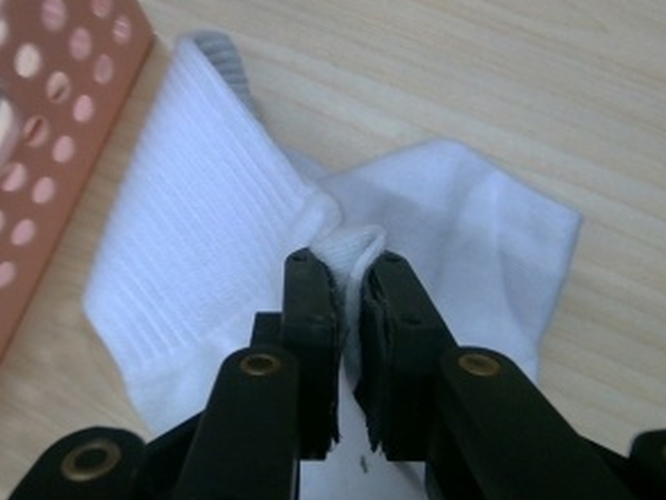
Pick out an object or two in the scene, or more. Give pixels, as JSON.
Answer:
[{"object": "white sock", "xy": [205, 246]}]

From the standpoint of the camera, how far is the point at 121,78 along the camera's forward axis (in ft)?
0.566

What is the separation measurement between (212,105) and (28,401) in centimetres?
12.3

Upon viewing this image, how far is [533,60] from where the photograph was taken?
0.181 m

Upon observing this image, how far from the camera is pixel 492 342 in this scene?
0.149 meters

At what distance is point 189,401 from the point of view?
0.130 m

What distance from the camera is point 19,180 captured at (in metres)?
0.141

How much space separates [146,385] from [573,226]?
138 mm

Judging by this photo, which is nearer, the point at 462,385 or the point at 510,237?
the point at 462,385

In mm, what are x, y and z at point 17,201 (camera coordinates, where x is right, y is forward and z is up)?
(-96, 143, 15)

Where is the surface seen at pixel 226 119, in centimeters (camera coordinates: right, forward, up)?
(-2.9, 13.2, 3.5)

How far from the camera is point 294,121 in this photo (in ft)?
0.589

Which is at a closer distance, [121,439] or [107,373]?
[121,439]

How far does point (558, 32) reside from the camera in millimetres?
182

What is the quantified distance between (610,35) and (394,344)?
0.165 meters

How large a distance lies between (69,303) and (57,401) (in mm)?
34

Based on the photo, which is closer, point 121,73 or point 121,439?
point 121,439

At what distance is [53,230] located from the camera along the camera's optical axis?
16.7 centimetres
